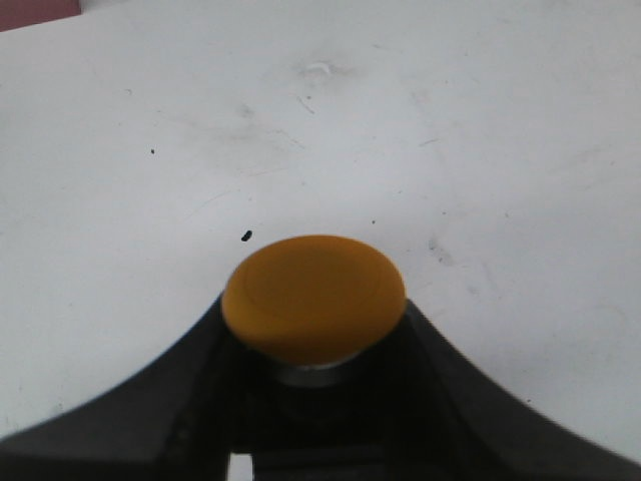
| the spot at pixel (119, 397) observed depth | 7 centimetres. |
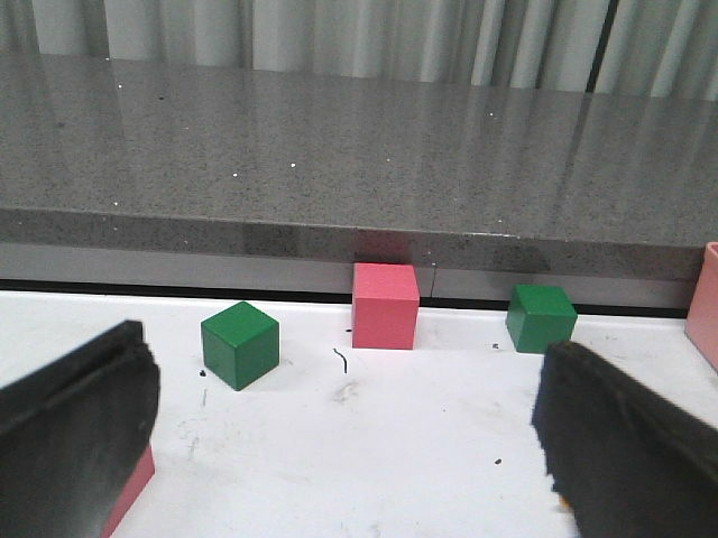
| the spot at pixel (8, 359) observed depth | 48 centimetres. |
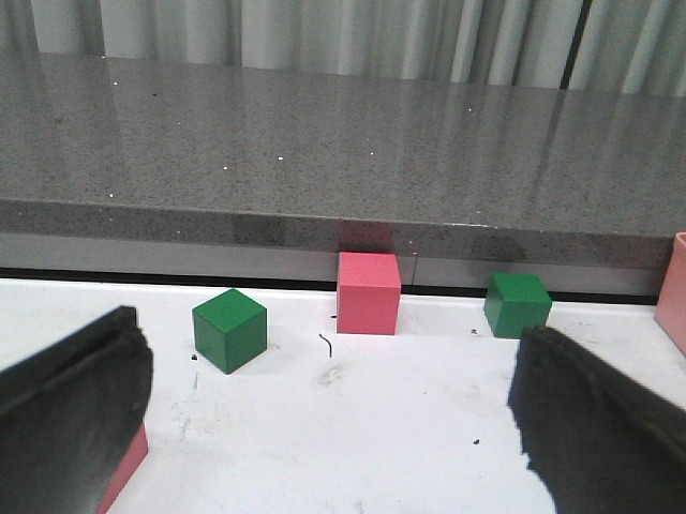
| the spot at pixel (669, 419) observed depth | 7 centimetres. |
